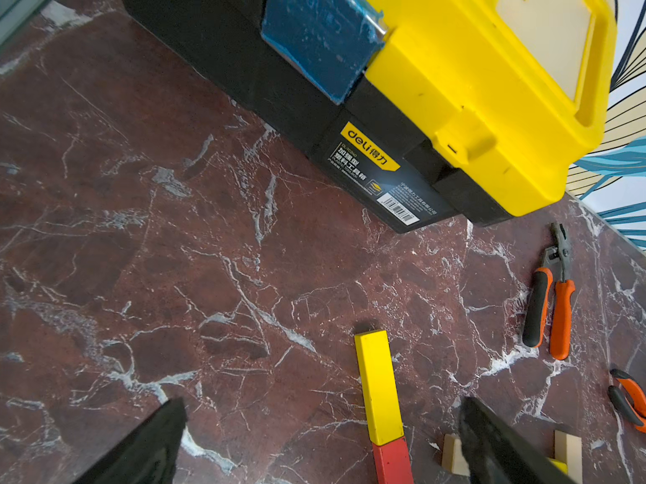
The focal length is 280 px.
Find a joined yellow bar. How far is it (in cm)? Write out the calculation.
Position in the image: (381, 400)
Edges: (362, 390), (395, 385)
Apparent size = √((395 − 362)² + (390 − 385)²) = 33 px
True size ≈ 3.3 cm
Depth = focal length × true size ÷ apparent size = 280 × 3.3 ÷ 33 = 28.0 cm
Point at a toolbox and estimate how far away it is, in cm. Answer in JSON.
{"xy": [443, 101], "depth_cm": 15.7}
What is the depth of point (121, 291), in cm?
21.1
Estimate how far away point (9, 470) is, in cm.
17.2
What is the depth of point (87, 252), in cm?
20.8
